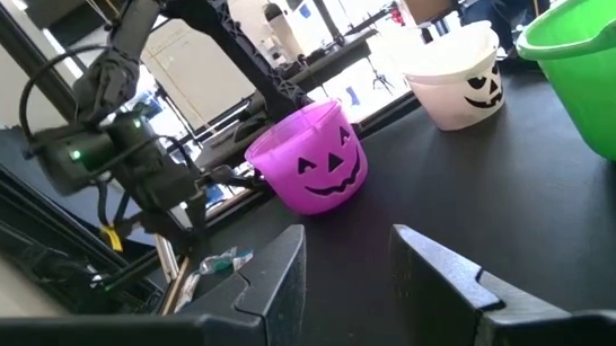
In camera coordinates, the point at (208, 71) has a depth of 316.0 cm.
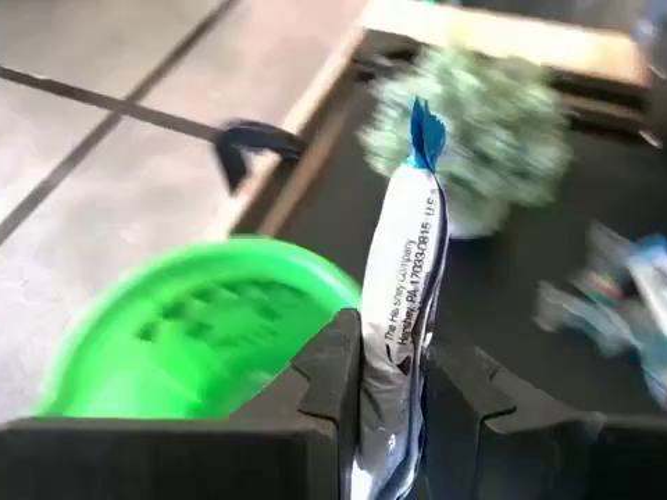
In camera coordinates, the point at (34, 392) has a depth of 127.7 cm.
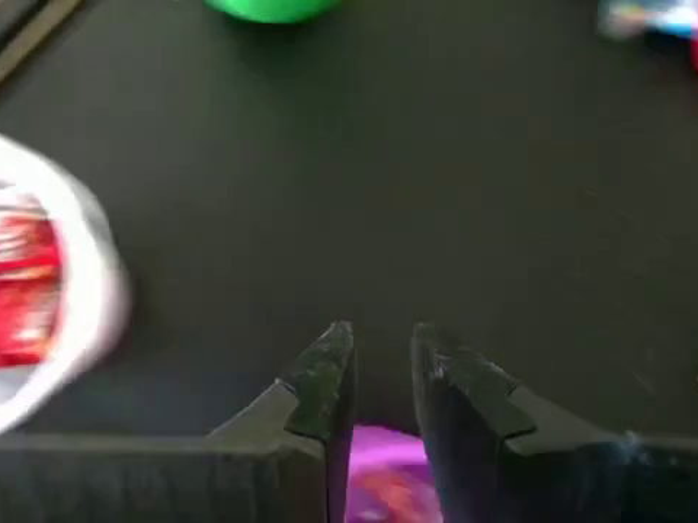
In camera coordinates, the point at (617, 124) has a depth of 37.8 cm.
